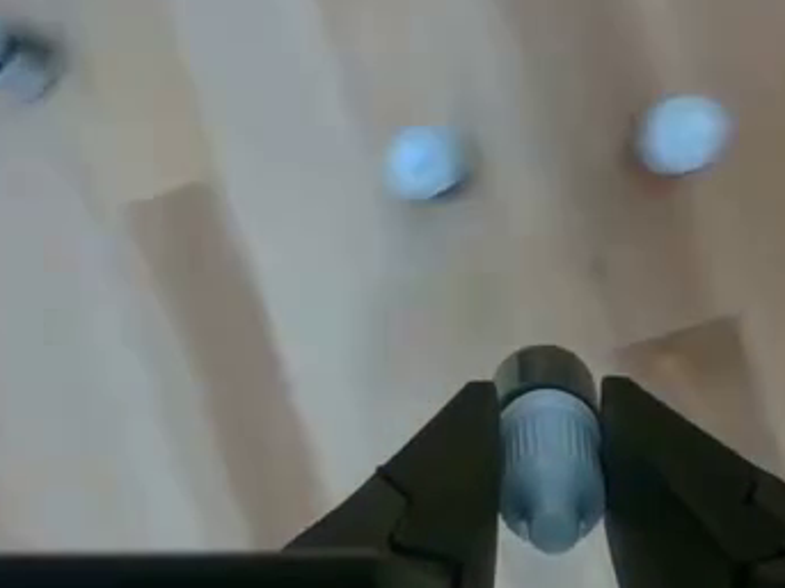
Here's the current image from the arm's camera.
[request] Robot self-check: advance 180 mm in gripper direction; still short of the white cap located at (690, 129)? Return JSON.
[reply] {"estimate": false}
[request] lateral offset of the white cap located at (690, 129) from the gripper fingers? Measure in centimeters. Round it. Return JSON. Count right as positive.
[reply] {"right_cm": 4}
